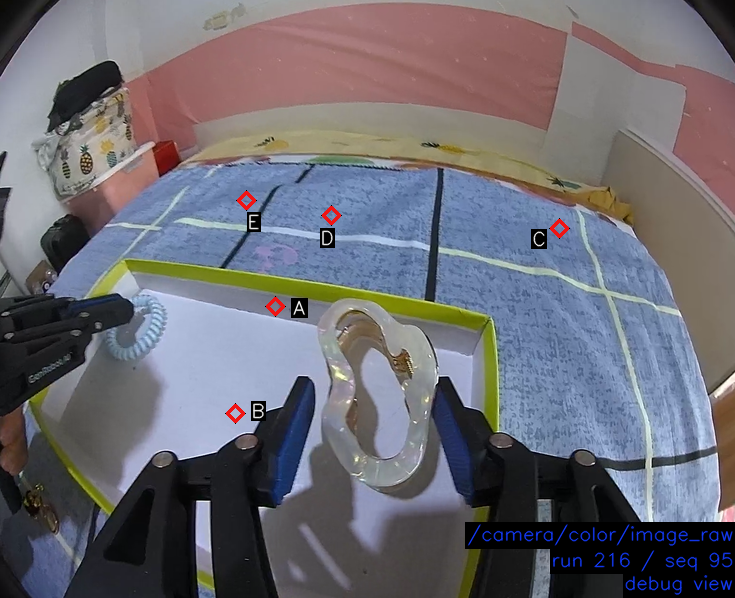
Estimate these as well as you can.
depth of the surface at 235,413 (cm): 14
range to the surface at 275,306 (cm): 17
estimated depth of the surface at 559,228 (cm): 25
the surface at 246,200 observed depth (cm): 28
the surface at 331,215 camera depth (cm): 26
